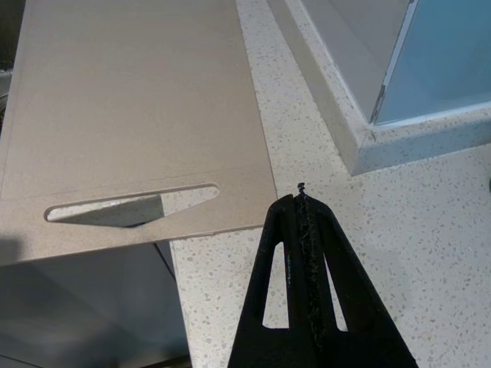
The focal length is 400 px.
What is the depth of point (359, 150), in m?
0.339
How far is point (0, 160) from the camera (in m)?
0.393
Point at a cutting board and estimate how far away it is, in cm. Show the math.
Location: (132, 125)
Edge pixels: (2, 134), (255, 96)
Apparent size = √((255 - 2)² + (134 - 96)²) = 256 px
True size ≈ 26.7 cm
Distance from the camera = focal length × true size / apparent size = 400 × 26.7 / 256 = 41.7 cm
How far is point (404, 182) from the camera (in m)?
0.359
